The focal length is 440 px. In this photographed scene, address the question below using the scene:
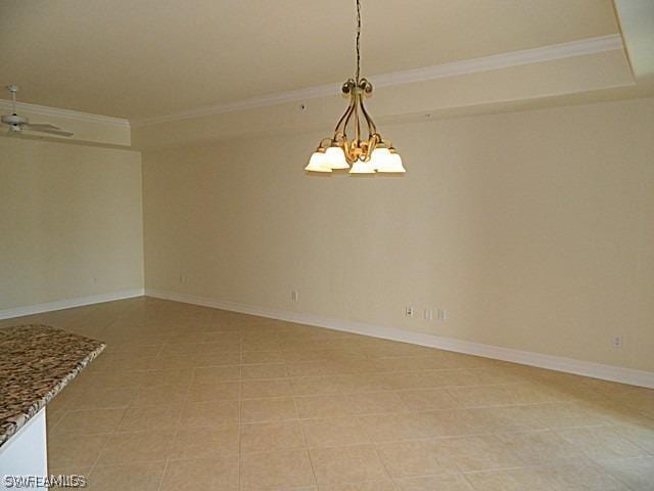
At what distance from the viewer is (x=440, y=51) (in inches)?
147

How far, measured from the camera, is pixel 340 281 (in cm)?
550

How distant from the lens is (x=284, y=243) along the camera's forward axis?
19.6 ft

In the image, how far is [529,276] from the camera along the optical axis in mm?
4273

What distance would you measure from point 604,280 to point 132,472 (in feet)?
13.1

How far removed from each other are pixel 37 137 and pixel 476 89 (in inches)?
220

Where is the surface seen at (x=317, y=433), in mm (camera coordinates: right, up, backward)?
(-67, -1290, -3012)

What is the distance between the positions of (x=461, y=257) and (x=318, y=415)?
2326 millimetres

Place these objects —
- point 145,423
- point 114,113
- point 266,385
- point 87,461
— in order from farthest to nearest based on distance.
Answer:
point 114,113 > point 266,385 > point 145,423 > point 87,461

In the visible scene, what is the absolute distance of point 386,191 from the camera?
199 inches

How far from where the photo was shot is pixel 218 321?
597 cm

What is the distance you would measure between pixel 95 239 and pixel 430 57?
5.78m

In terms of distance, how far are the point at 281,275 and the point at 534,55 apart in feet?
12.8

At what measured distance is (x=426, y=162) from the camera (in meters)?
4.78

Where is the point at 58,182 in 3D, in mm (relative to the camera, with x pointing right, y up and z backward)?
(-3957, 927, -6457)

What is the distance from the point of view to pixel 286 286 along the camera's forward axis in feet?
19.7

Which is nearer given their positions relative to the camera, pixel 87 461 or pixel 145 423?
pixel 87 461

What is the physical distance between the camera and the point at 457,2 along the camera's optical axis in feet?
9.32

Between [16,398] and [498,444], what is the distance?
272cm

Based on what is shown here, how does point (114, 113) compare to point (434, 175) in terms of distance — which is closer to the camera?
point (434, 175)

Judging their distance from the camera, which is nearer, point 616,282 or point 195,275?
point 616,282

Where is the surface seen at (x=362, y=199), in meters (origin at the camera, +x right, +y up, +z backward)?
(0.42, 0.54, -5.24)

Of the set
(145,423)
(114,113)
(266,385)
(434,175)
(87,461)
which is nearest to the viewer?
(87,461)
